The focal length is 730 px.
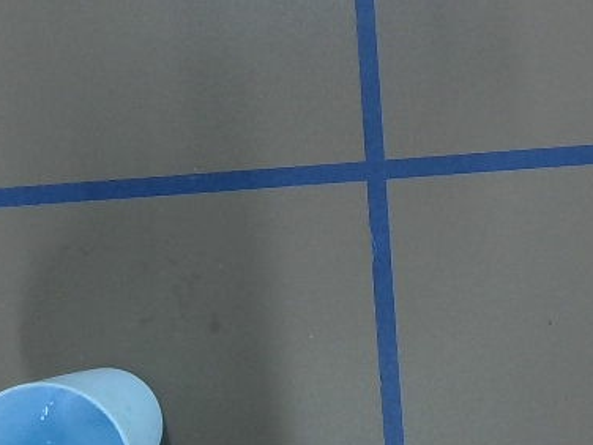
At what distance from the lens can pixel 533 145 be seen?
1.193 feet

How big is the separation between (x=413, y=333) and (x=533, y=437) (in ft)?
0.262

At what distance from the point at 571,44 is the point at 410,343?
0.173 meters

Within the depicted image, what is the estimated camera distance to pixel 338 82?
37.0 centimetres

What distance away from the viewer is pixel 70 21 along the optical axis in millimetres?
380

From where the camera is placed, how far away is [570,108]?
1.187 ft

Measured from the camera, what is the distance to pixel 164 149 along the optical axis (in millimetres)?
377

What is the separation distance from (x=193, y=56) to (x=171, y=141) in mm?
45

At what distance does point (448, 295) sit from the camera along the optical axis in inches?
14.50

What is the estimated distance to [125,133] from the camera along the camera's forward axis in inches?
14.91

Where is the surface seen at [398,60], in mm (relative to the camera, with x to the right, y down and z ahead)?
(52, -83, 368)

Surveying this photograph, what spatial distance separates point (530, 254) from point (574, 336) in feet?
0.154

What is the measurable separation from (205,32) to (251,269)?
0.407ft

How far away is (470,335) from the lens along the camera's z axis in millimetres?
368

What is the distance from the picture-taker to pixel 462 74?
365mm

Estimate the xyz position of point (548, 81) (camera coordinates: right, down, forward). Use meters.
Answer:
(0.128, -0.072, 0.362)

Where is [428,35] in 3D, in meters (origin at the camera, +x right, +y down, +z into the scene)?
(0.067, -0.096, 0.366)

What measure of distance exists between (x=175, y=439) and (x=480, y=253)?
0.182 metres
